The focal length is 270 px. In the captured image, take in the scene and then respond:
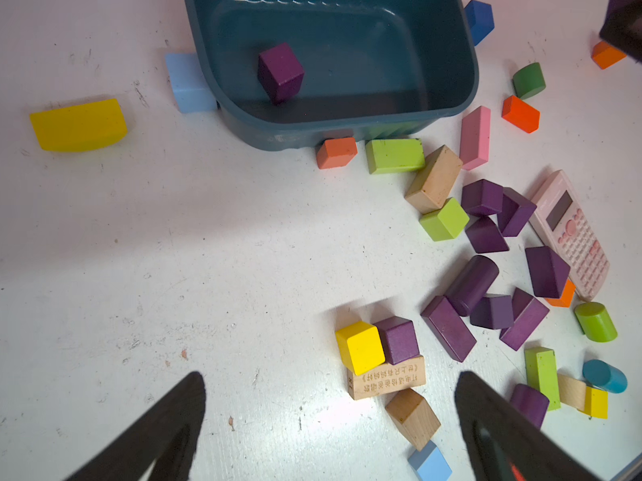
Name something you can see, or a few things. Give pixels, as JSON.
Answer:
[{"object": "storage bin", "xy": [360, 129]}]

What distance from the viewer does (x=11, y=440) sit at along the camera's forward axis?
0.594ft

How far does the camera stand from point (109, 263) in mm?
205

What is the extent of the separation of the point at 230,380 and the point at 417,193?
22.9 centimetres

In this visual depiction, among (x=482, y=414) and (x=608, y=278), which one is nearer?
(x=482, y=414)

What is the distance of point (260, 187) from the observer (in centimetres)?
24.2

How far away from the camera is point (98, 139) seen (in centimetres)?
19.9

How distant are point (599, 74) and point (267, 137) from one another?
55.0 cm

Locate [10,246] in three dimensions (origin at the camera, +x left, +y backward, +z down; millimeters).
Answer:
(211, -190, 4)

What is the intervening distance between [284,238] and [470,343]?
8.37 inches

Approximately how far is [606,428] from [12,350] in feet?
1.991

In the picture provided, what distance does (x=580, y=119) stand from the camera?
0.381 meters

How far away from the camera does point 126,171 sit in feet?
0.702

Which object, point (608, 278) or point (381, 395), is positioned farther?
point (608, 278)

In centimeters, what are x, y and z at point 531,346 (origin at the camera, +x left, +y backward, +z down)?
(-25.0, -31.2, 11.8)

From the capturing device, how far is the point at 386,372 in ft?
0.794

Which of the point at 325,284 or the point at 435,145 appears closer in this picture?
the point at 325,284

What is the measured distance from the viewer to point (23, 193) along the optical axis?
195mm
